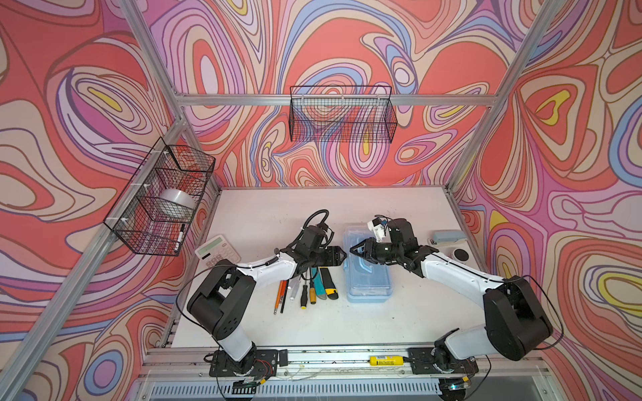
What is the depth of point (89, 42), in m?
0.59
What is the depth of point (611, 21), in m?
0.57
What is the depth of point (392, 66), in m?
0.87
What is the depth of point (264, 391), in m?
0.70
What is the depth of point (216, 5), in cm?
73.3
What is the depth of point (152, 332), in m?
0.80
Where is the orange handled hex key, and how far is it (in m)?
(280, 291), 0.890 m
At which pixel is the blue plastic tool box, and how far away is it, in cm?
(367, 281), 83.3 cm
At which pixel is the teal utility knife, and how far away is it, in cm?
(320, 290), 89.8 cm
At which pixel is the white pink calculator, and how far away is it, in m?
(218, 249), 0.977 m
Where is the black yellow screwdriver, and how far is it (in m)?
(303, 303), 0.848 m
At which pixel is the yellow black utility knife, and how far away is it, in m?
(331, 291), 0.878 m
